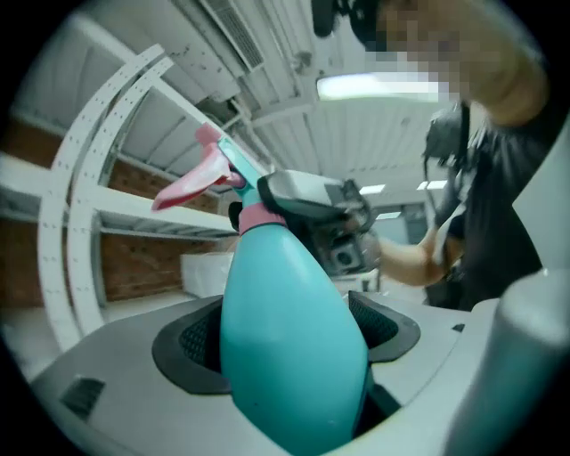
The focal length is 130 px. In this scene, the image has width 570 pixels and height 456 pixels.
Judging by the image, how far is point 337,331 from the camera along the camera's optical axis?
0.191 feet

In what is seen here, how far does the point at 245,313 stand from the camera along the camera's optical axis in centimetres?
6.5

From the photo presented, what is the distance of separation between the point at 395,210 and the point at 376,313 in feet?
16.083

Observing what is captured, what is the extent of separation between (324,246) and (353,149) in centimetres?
253.2

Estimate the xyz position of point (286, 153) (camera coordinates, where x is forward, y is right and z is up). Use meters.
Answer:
(2.162, -0.063, 1.290)

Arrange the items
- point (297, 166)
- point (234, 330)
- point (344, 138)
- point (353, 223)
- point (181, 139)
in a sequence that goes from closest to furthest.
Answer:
point (234, 330) < point (353, 223) < point (181, 139) < point (344, 138) < point (297, 166)

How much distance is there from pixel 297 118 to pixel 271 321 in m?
2.033

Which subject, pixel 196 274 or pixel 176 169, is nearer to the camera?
pixel 196 274

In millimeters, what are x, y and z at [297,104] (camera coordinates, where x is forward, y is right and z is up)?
(1134, 74, 1310)

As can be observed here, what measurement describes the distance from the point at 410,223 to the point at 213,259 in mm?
5020

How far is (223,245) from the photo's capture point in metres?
1.241

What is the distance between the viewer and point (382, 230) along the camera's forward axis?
380.3 cm

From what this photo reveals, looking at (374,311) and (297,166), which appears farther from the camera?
(297,166)

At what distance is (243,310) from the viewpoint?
66 mm

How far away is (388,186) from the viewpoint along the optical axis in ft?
10.365

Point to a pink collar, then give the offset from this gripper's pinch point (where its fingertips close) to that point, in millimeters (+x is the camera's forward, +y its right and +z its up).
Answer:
(259, 217), offset (-10, -31, 61)

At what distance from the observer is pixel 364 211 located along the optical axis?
0.147m

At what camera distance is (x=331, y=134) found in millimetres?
1719
